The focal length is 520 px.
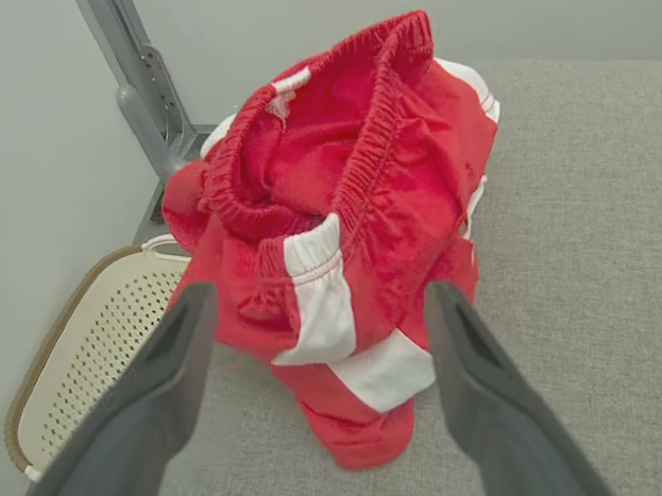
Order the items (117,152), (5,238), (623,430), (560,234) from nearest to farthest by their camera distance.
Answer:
(623,430)
(560,234)
(5,238)
(117,152)

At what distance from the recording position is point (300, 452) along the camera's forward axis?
0.270 m

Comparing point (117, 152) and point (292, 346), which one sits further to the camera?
point (117, 152)

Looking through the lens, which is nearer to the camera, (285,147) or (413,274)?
(413,274)

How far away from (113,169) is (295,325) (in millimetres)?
636

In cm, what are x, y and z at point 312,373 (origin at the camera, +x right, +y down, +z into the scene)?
(-0.8, 6.0, 24.5)

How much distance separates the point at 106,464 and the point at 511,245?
0.298 meters

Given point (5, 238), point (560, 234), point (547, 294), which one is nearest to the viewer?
point (547, 294)

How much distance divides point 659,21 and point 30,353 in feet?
2.828

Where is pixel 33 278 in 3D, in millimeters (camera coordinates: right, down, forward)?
(-339, 35, 573)

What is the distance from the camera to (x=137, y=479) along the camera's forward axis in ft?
0.223

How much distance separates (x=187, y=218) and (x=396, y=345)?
0.168 meters

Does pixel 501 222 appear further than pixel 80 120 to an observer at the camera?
No

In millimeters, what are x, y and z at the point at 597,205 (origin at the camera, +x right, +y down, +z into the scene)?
(168, -27, 335)

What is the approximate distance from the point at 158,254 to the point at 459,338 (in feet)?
2.173

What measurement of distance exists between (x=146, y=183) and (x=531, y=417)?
83.0 cm

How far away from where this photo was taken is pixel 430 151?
0.237m

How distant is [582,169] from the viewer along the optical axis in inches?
14.06

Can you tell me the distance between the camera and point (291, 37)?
0.796 meters

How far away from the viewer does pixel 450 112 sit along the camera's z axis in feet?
0.907

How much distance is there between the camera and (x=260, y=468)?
269mm

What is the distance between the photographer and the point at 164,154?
33.33 inches

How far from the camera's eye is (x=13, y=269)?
1.786 ft
